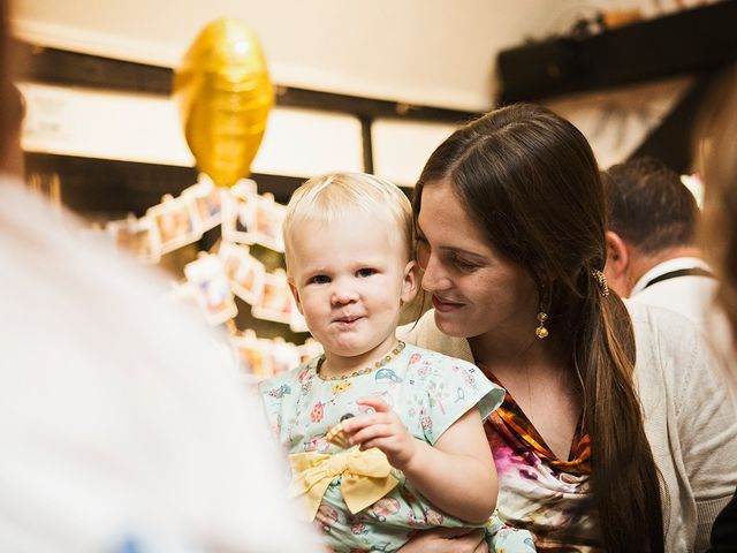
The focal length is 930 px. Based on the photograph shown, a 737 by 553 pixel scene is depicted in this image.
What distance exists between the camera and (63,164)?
15.2 feet

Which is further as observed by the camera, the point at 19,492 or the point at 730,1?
the point at 730,1

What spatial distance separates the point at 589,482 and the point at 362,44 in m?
4.94

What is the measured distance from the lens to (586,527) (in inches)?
75.0

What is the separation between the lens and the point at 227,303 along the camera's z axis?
219 inches

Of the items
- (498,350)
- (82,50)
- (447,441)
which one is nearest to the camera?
(447,441)

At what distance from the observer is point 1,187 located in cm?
57

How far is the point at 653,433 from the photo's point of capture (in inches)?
80.4

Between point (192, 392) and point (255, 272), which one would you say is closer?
point (192, 392)

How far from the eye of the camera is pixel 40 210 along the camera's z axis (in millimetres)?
562

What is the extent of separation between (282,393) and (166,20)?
13.2ft

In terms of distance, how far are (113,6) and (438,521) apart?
4.31m

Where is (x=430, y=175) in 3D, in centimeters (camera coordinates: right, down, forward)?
(13, -22, 199)

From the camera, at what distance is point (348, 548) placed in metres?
1.66

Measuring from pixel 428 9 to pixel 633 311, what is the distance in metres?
4.95

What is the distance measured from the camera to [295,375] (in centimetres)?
187

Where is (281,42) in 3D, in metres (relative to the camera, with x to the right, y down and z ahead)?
(-0.56, -1.50, 5.92)

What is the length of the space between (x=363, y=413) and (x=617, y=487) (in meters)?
0.59

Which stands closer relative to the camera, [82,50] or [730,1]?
[82,50]

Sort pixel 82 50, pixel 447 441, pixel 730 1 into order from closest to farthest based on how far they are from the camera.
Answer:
pixel 447 441, pixel 82 50, pixel 730 1

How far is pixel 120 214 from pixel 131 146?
0.47 m

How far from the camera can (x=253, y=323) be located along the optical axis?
227 inches

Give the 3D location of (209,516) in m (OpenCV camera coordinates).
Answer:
(-0.09, 0.14, 0.52)
